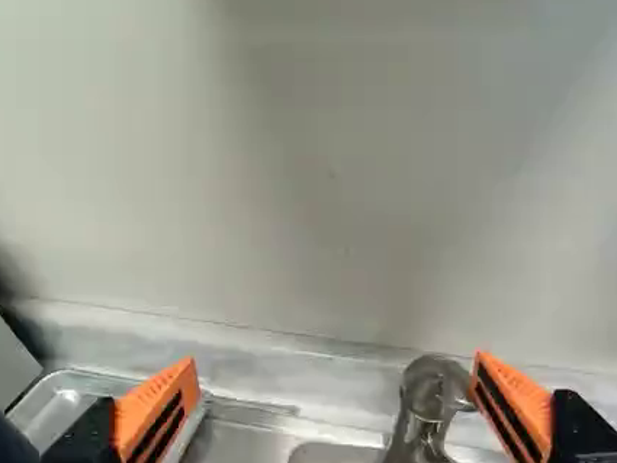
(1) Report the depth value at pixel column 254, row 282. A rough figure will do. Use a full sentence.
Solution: Pixel column 254, row 282 sits 15 inches from the camera.
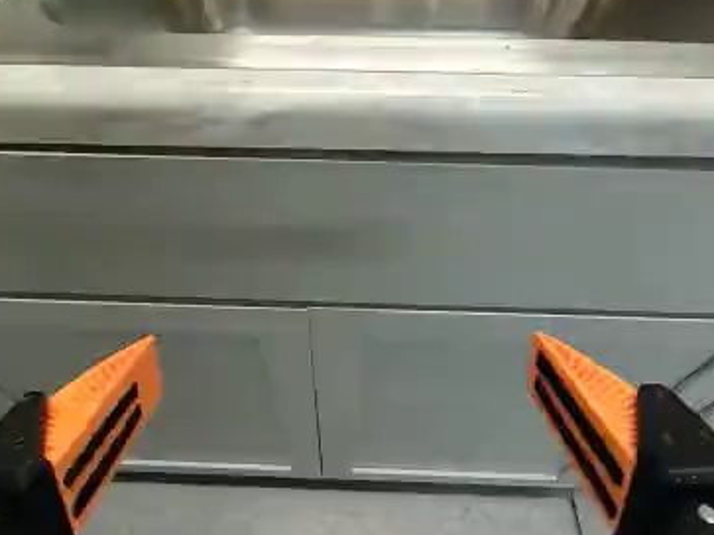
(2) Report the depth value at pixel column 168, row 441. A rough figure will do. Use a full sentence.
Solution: Pixel column 168, row 441 sits 30 inches from the camera.
